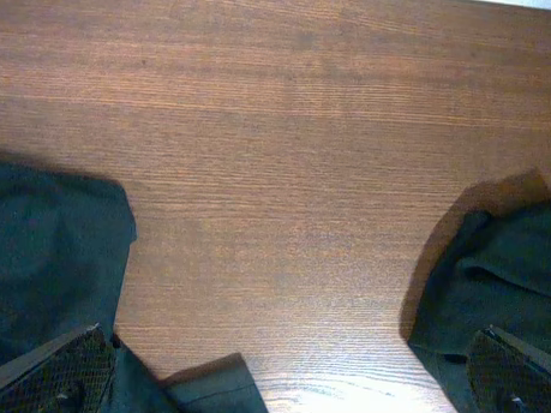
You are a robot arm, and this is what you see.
the spot at column 177, row 83 depth (from camera) (centimetres) ... 37.5
the spot at column 359, row 136 distance to camera (centimetres) ... 39.4
range to the spot at column 322, row 220 (centimetres) ... 38.0
the spot at column 359, row 136 distance from the spot at column 75, row 63 (centimetres) ... 28.0
range to the spot at column 136, row 150 (centimetres) ... 36.4
the spot at column 294, row 181 distance to camera (centimetres) ... 38.0
camera depth of the spot at column 252, row 371 (centimetres) ... 35.8
